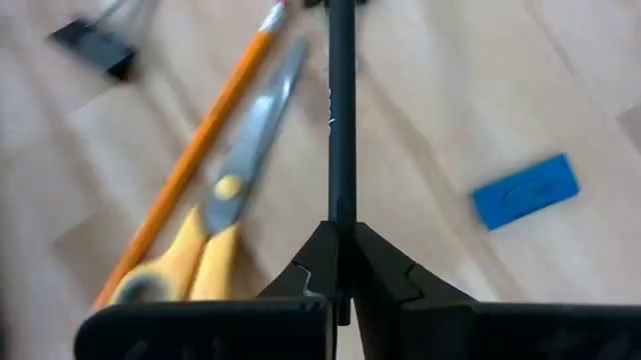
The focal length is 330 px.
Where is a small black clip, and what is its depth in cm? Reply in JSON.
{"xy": [95, 45], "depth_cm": 15.4}
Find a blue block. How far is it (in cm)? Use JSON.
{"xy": [526, 190], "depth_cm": 14.8}
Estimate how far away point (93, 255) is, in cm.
15.7
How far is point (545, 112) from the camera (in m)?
0.151
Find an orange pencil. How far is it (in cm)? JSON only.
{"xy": [205, 140], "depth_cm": 15.4}
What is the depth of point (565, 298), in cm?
15.1
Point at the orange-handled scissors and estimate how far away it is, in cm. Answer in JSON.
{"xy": [225, 195], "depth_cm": 15.2}
